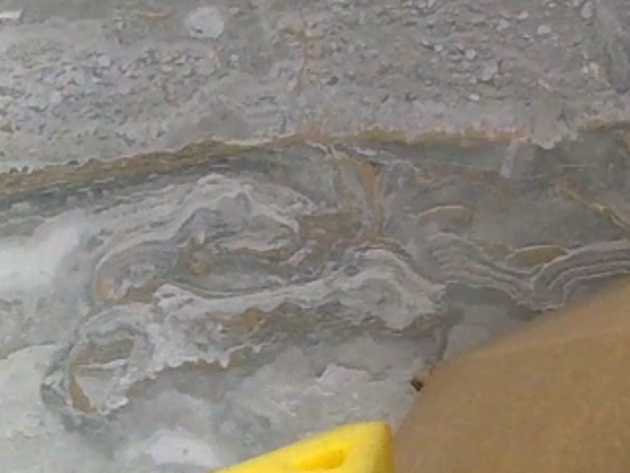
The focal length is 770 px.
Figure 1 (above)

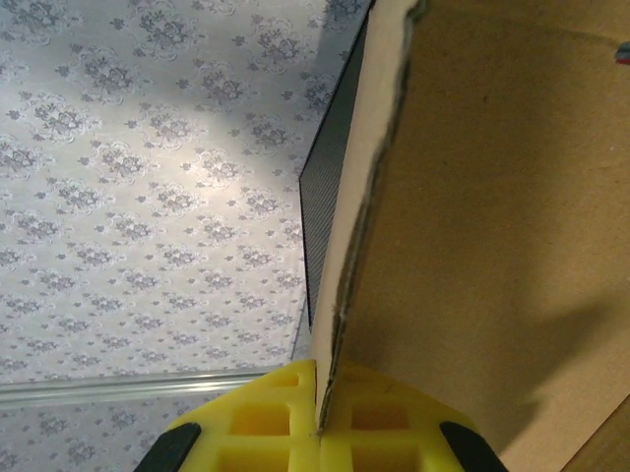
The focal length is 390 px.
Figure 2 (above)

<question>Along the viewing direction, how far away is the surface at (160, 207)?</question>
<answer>57.5 centimeters</answer>
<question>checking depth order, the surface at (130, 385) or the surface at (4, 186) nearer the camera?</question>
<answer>the surface at (4, 186)</answer>
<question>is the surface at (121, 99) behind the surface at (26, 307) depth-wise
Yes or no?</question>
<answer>no</answer>
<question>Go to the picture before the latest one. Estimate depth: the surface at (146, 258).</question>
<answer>21.3 centimeters</answer>
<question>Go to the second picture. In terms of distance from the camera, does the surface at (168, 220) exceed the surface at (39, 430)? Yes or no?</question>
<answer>no</answer>
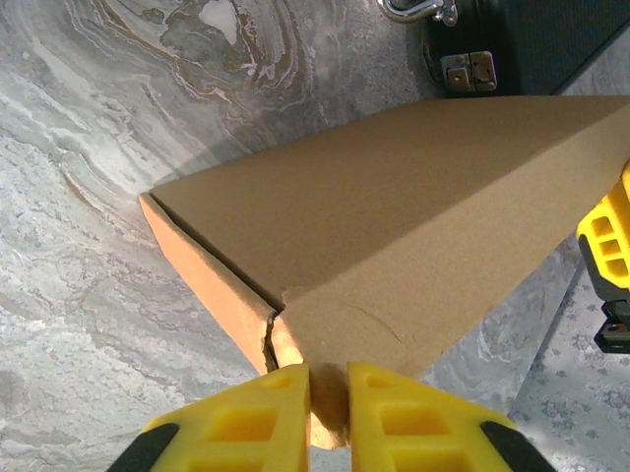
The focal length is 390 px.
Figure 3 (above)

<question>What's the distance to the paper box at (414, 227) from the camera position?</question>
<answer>10.6 centimeters</answer>
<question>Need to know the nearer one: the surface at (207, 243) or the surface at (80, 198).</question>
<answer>the surface at (207, 243)</answer>
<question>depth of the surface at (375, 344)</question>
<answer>9.6 centimeters</answer>
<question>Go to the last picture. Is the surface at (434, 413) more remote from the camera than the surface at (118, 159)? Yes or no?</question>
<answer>no</answer>
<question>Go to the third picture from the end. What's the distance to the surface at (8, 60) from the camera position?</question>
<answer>22.0 centimeters</answer>
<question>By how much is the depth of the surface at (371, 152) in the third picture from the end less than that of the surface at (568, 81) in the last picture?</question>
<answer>7.0 centimeters</answer>
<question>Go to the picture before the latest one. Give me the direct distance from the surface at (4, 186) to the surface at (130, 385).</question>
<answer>50.7 centimeters</answer>
